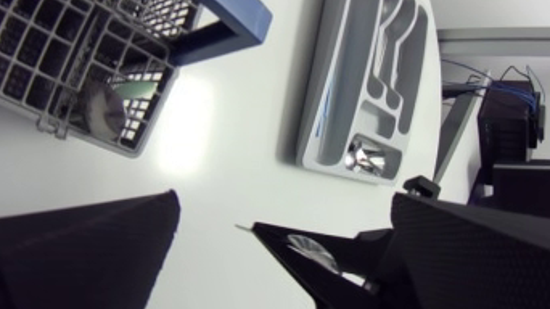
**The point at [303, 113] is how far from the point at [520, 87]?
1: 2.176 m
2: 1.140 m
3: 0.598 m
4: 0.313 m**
2

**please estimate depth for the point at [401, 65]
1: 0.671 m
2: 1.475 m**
1

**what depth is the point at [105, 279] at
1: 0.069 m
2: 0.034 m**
1

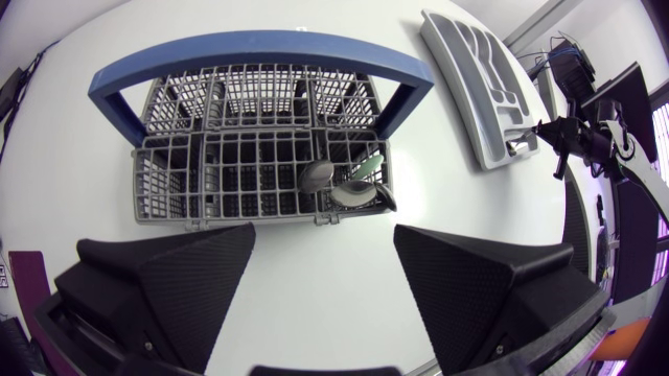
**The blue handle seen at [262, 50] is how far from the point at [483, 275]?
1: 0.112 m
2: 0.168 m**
1

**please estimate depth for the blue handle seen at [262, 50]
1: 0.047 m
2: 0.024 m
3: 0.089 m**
3

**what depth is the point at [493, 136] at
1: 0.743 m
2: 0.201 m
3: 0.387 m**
3

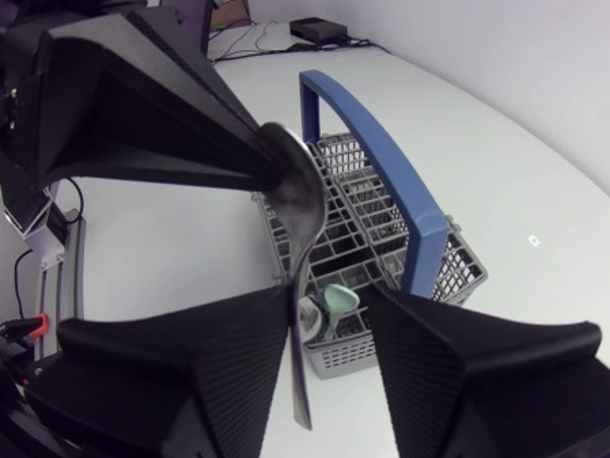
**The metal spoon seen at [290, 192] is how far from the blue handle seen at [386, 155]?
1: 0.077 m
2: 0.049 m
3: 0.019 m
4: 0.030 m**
1

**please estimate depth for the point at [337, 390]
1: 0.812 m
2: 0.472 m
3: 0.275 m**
3

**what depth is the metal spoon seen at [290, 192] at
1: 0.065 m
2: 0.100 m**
2

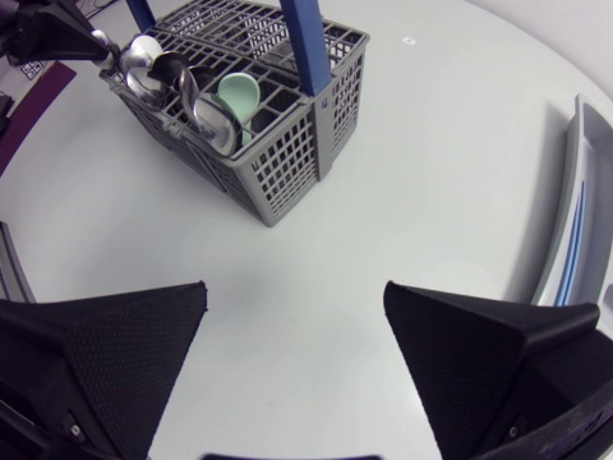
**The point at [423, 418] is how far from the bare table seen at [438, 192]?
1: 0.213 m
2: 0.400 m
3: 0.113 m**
1

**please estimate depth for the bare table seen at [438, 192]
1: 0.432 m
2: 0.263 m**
2

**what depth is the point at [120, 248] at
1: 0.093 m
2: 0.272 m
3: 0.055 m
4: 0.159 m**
2

